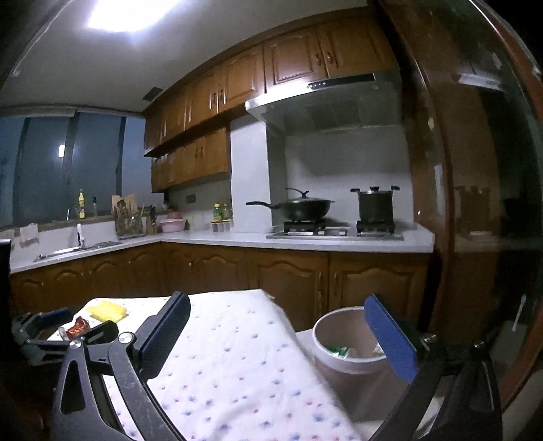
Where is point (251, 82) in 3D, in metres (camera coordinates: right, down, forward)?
(-0.168, -1.045, 1.163)

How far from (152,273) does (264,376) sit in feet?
5.055

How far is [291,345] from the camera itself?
39.2 centimetres

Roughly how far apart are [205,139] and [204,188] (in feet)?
1.926

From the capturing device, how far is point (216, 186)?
1.949m

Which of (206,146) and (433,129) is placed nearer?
(433,129)

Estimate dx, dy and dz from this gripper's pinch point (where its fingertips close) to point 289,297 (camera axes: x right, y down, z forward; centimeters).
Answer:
(6.9, 29.5, 91.7)

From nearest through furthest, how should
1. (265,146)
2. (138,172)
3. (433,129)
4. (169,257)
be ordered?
(433,129)
(265,146)
(169,257)
(138,172)

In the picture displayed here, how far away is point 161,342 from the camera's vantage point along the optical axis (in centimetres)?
7.2

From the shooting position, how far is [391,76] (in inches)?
27.12

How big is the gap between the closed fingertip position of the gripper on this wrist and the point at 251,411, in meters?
0.240

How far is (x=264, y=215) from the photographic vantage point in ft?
4.684

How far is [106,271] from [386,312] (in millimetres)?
1672

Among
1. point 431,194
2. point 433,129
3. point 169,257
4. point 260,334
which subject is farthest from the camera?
point 169,257

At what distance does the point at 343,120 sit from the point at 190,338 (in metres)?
1.454

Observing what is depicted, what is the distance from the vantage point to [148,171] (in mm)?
2043

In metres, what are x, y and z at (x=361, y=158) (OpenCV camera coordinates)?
(0.594, -0.521, 1.303)

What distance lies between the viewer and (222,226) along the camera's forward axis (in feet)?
5.518

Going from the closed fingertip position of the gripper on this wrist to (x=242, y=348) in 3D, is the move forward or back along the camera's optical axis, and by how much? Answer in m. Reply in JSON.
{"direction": "forward", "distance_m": 0.254}

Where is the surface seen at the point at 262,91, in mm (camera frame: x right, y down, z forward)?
(-86, -929, 1134)

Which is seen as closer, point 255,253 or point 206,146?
point 255,253

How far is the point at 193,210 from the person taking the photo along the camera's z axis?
2119 millimetres

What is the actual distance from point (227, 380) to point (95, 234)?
6.338 feet

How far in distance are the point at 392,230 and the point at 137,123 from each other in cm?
272.9

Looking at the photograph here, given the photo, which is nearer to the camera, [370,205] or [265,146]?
[370,205]

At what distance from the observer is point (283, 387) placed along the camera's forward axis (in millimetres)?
269

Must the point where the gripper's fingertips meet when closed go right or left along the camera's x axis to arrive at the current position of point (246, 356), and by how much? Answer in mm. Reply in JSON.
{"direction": "left", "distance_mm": 58}
